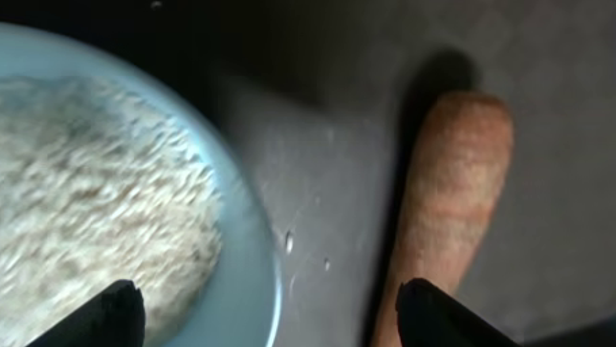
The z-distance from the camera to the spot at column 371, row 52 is 13.5 centimetres.
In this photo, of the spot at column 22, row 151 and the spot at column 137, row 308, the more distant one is the spot at column 22, row 151.
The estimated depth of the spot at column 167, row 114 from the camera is 11.7 centimetres.
